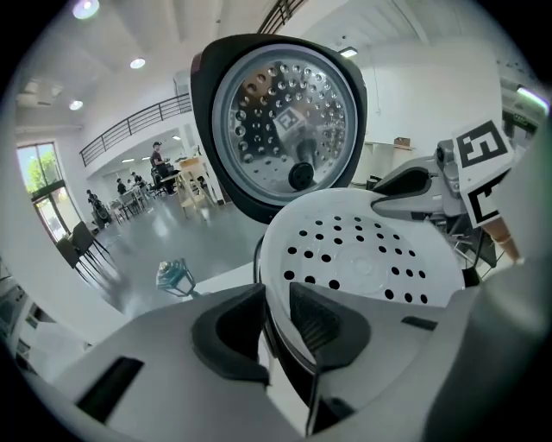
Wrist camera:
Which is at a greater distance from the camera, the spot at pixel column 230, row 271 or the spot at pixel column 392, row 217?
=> the spot at pixel column 230, row 271
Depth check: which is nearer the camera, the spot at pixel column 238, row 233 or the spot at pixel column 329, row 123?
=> the spot at pixel column 329, row 123
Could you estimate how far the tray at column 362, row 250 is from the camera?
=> 15.3 cm
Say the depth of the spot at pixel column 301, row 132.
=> 16.5 cm
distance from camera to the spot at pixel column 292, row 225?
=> 15.9 cm
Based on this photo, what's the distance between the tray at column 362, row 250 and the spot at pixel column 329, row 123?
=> 19.8 cm
